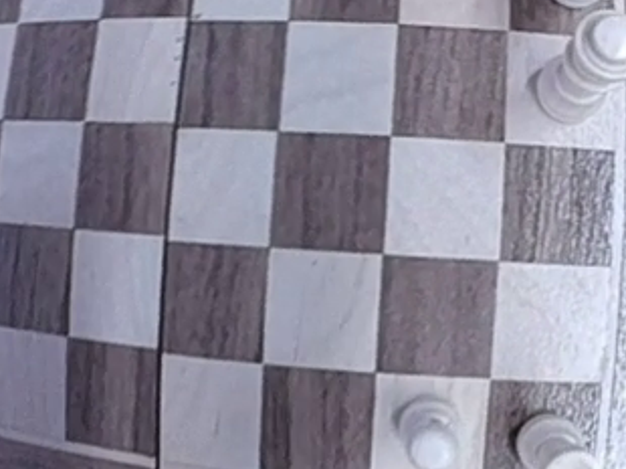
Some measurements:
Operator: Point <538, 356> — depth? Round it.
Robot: 0.17 m
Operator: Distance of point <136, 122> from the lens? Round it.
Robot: 0.19 m
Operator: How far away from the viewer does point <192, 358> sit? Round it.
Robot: 0.18 m
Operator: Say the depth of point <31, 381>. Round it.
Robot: 0.19 m
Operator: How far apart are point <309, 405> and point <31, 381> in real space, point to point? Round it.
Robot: 0.08 m
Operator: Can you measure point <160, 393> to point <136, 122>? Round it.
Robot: 0.07 m
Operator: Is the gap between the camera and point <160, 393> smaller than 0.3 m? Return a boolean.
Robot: True
